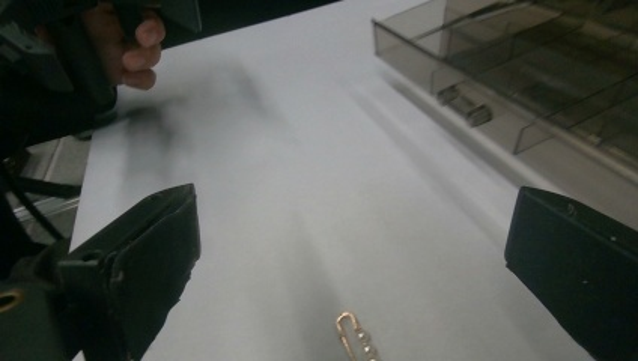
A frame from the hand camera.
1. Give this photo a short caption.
A robot gripper's open jaws hover over a white table with a small gold item and a clear compartment box.
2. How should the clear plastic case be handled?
Lift it gently with support from below, since thin rigid plastic can crack if squeezed or dropped.
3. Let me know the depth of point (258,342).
The z-distance from the camera to point (258,342) is 157 millimeters.
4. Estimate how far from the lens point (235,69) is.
The camera is separated from point (235,69) by 359 millimeters.
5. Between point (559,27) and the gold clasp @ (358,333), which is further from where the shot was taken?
Between the gold clasp @ (358,333) and point (559,27), the object deeper in the scene is point (559,27).
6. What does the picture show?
Two dark gripper jaws frame a white tabletop with a small gold-coloured piece at the bottom, a transparent divided case at the upper right, and a person's hand holding something dark at the upper left.
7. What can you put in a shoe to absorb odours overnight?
Baking soda
